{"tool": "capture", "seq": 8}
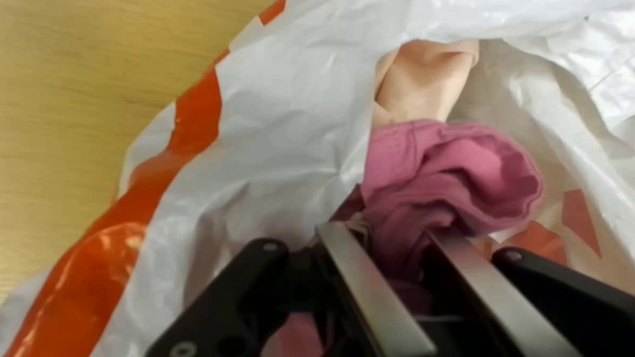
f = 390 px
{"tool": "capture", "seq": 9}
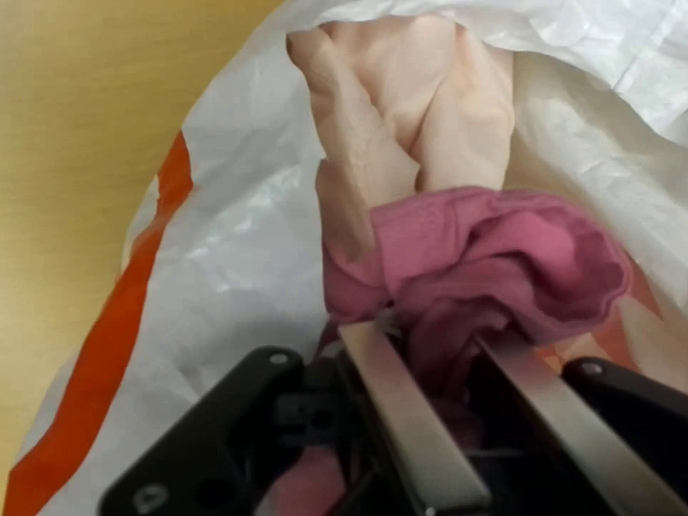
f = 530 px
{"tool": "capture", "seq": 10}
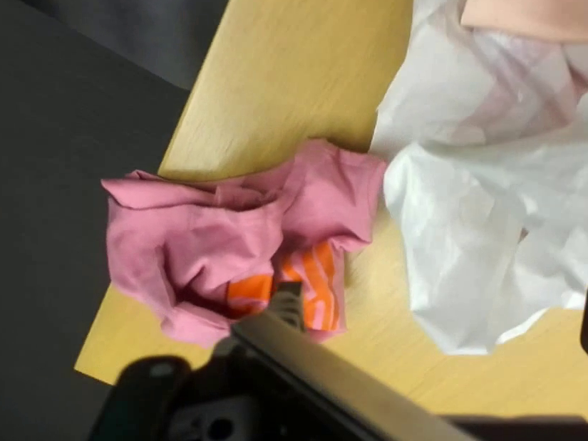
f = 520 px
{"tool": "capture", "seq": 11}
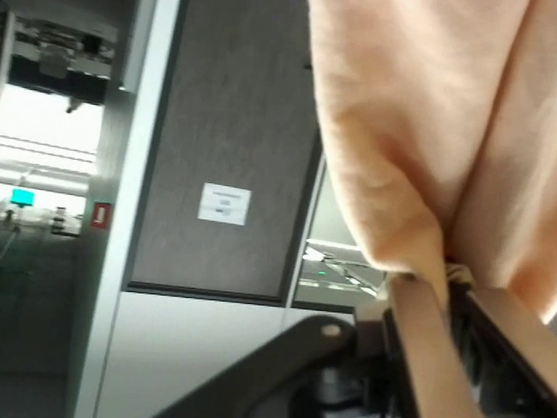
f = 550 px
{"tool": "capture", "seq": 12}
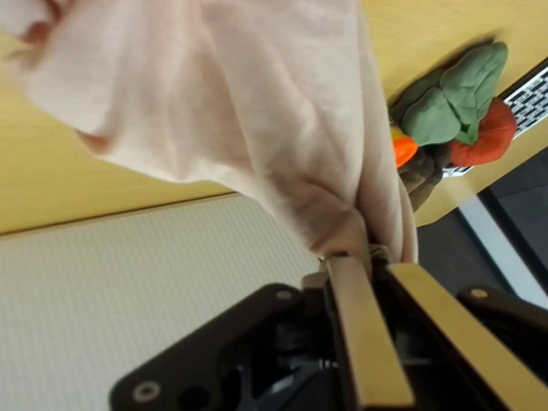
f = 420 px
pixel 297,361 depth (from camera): 121 mm
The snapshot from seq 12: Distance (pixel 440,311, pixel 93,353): 378 mm
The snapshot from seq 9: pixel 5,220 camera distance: 384 mm
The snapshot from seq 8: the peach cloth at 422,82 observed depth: 168 mm
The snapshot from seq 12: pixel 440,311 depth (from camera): 105 mm
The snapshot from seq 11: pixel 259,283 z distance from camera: 3527 mm
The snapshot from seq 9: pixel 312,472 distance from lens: 120 mm
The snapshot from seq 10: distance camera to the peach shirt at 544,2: 301 mm
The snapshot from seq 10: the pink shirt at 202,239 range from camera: 410 mm
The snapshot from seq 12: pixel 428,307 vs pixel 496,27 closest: Pixel 428,307
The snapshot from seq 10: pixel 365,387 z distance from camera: 91 mm
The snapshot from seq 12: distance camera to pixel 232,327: 102 mm
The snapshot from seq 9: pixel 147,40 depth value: 356 mm
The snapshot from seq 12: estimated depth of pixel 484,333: 94 mm
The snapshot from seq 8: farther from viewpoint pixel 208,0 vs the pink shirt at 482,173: Pixel 208,0
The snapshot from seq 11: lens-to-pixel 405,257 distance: 134 mm
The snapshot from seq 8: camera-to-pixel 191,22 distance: 237 mm
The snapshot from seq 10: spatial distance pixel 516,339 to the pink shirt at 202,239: 294 mm
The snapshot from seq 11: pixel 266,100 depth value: 3149 mm
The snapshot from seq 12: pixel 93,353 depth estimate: 397 mm
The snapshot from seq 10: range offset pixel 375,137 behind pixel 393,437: 279 mm
